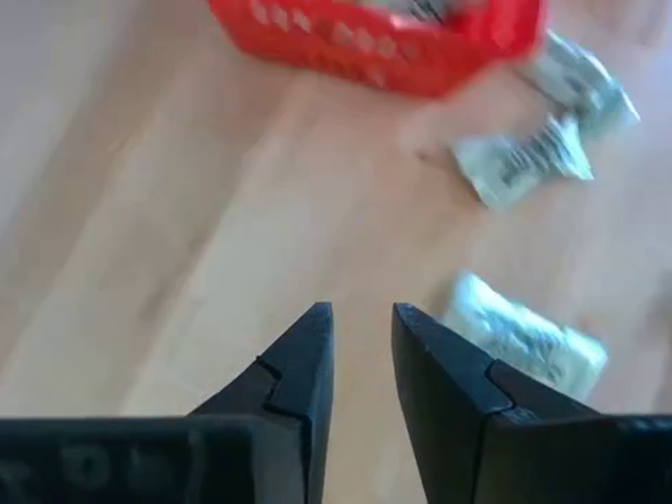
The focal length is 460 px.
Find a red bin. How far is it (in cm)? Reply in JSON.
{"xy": [342, 39], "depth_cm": 15.1}
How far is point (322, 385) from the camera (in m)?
0.076
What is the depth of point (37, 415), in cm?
15.6
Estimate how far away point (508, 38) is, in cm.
14.2
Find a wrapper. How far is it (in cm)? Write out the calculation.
Position in the image: (548, 350)
Edges: (452, 298), (598, 377)
Size in the image = sqrt((598 - 452)**2 + (377 - 298)**2) = 166 px
Real size ~ 6.1 cm
Depth = focal length * real size / size in the image = 460 * 6.1 / 166 = 16.9 cm
